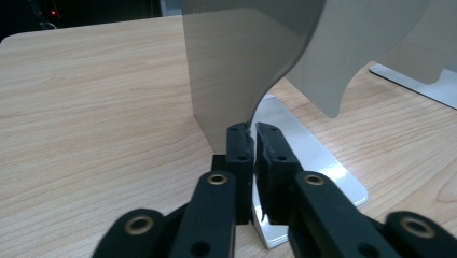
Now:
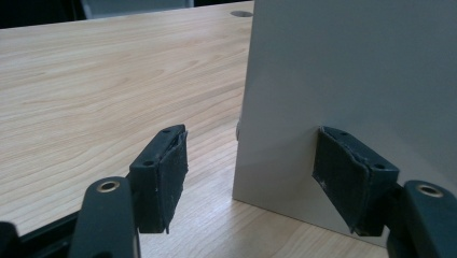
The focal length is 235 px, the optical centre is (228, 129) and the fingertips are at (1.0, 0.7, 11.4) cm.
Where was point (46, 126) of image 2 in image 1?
[150, 111]
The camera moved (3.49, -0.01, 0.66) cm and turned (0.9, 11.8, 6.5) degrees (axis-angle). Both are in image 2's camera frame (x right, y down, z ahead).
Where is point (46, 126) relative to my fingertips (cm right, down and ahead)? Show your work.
In image 1: (150, 111)
Lens distortion: small
Without the rotation = (150, 111) rotated by (-0.9, -11.8, -6.5) degrees = (90, 126)
Disparity in x = 90 - 46 = 44 px
Pixels from centre = 90 - 228 = -138 px
Depth = (focal length · move right - pixels from centre · move ahead) / disparity = (235 · 3.49 - (-138) · 0.66) / 44 = (820.15 - (-91.08)) / 44 = 911.23 / 44 = 20.7 cm
Right of the camera ≈ -16.2 cm
Down from the camera ≈ -0.3 cm
Offset = (right, down, depth) - fingertips = (-16.2, -0.3, 20.7) - (1.0, 0.7, 11.4) = (-17.2, -1.0, 9.3) cm
Between the fingers? no
